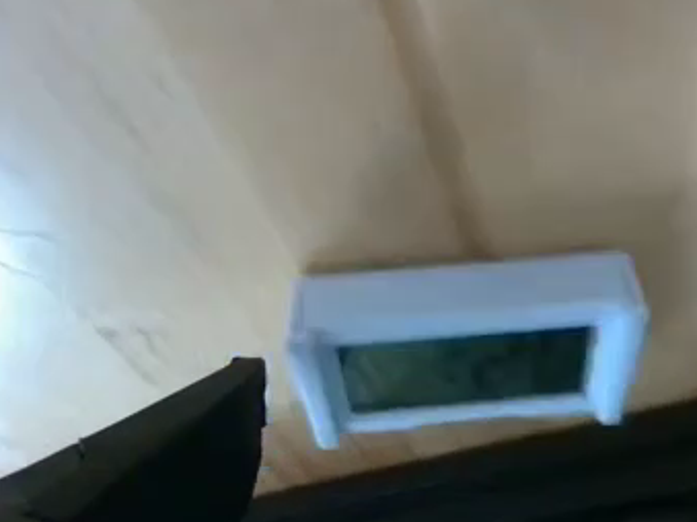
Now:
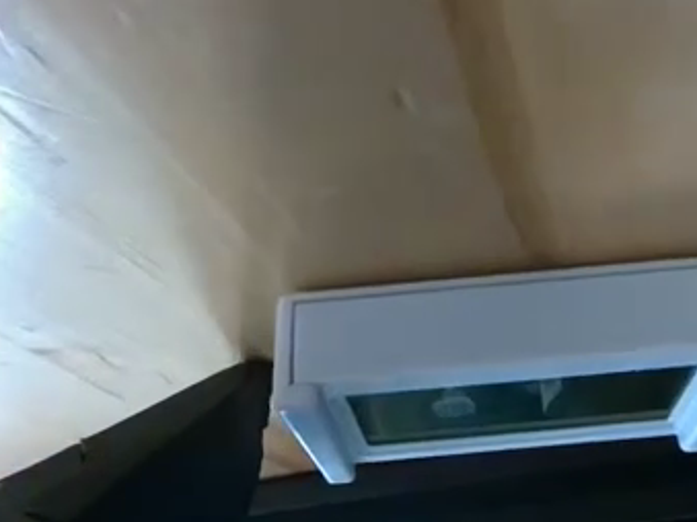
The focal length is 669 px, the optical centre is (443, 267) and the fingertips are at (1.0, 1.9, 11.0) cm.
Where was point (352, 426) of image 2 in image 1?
[340, 386]
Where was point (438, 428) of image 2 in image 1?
[408, 395]
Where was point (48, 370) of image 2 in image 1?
[104, 353]
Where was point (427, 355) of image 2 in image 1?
[396, 310]
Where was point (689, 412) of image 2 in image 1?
[596, 375]
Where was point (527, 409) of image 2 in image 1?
[475, 381]
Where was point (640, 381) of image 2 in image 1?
[559, 352]
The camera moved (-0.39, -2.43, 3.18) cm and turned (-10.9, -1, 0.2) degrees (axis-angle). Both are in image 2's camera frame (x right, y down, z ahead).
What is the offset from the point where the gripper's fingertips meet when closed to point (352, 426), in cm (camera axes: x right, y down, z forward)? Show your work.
Match in image 1: (340, 386)
Lens distortion: small
With the camera's turn undone = (340, 386) rotated by (10.9, 1, -0.2) degrees = (354, 258)
Parallax in y = 258 - 426 = -168 px
Pixels from centre = 258 - 267 = -9 px
Depth = (focal length * move down - pixels from centre * move ahead) / parallax = (669 * (-2.43) - (-9) * 3.18) / (-168) = (-1625.67 - (-28.62)) / (-168) = -1597.05 / (-168) = 9.5 cm
Right of the camera = (x - centre x) * depth / focal length = (352 - 443) * 9.5 / 669 = -1.3 cm
Down from the camera = (y - centre y) * depth / focal length = (426 - 267) * 9.5 / 669 = 2.3 cm
From the fingertips = (right, down, depth) - fingertips = (-1.3, 2.3, 9.5) - (1.0, 1.9, 11.0) = (-2.3, 0.4, -1.5) cm
Between the fingers? maybe
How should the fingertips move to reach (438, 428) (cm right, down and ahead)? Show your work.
Match in image 1: (408, 395)
Lens distortion: small
With the camera's turn undone = (408, 395) rotated by (10.9, 1, -0.2) degrees = (420, 266)
Parallax in y = 266 - 428 = -162 px
Pixels from centre = 266 - 267 = -1 px
Depth = (focal length * move down - pixels from centre * move ahead) / parallax = (669 * (-2.43) - (-1) * 3.18) / (-162) = (-1625.67 - (-3.18)) / (-162) = -1622.49 / (-162) = 10.0 cm
Right of the camera = (x - centre x) * depth / focal length = (438 - 443) * 10.0 / 669 = -0.1 cm
Down from the camera = (y - centre y) * depth / focal length = (428 - 267) * 10.0 / 669 = 2.4 cm
From the fingertips = (right, down, depth) - fingertips = (-0.1, 2.4, 10.0) - (1.0, 1.9, 11.0) = (-1.1, 0.5, -1.0) cm
Between the fingers? yes
